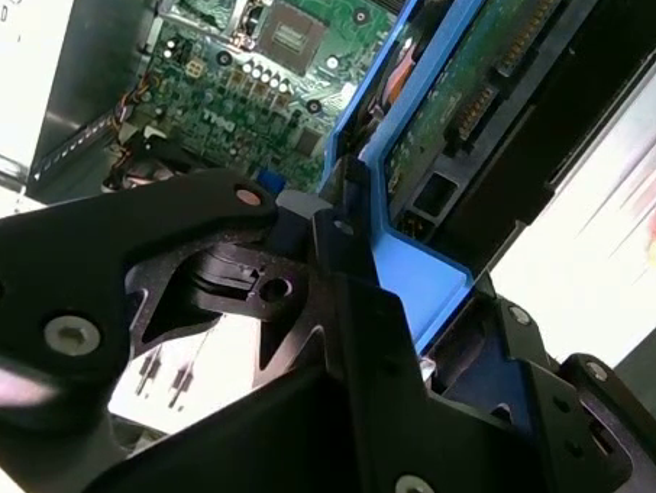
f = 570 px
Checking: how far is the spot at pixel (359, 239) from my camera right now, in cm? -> 11.7 cm
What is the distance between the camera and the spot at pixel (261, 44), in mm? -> 427 mm
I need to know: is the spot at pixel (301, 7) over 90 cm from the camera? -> nope
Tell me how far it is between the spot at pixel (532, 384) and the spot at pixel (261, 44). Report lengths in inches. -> 15.0 in
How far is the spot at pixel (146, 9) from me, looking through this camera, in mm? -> 405 mm
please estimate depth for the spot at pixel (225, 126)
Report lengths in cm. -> 46.1 cm
